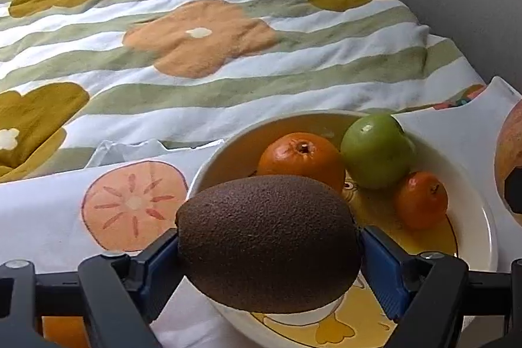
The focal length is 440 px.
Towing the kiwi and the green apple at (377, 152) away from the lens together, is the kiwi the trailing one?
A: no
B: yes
B
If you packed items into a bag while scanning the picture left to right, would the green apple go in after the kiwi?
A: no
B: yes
B
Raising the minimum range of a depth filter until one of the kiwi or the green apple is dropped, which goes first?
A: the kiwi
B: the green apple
A
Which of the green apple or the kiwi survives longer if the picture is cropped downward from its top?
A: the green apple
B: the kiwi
B
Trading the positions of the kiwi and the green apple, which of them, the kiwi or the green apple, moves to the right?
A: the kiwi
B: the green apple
A
